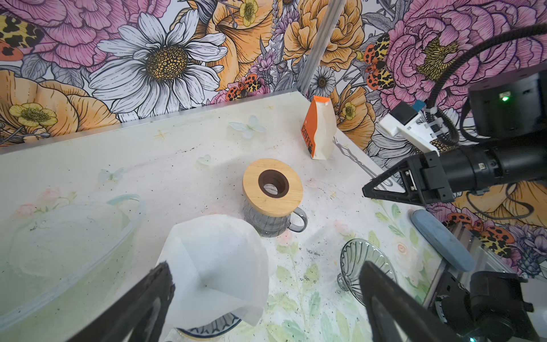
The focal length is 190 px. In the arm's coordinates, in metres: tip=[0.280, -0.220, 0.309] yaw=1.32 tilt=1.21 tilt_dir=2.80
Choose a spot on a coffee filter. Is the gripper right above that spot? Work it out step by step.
Coffee filter: pixel (218, 254)
Spot straight below the gripper: (237, 307)
Error right in the picture: about -0.021 m
Error up in the picture: about 0.055 m
Picture right, in the arm's axes = (cos(yaw), sin(yaw)) = (cos(1.32), sin(1.32)) = (0.248, 0.969)
Picture up, in the arm's axes = (-sin(yaw), cos(yaw)) = (-0.969, 0.248)
Move = error right * picture right + error up * picture up = -0.021 * (0.248, 0.969) + 0.055 * (-0.969, 0.248) = (-0.059, -0.007) m
Target = tip + move = (0.280, -0.220) + (-0.059, -0.007) = (0.221, -0.227) m
Distance to move = sqrt((-0.059)^2 + (-0.007)^2) = 0.059 m
Lined up (within 0.02 m)? 0.059 >= 0.02, so no
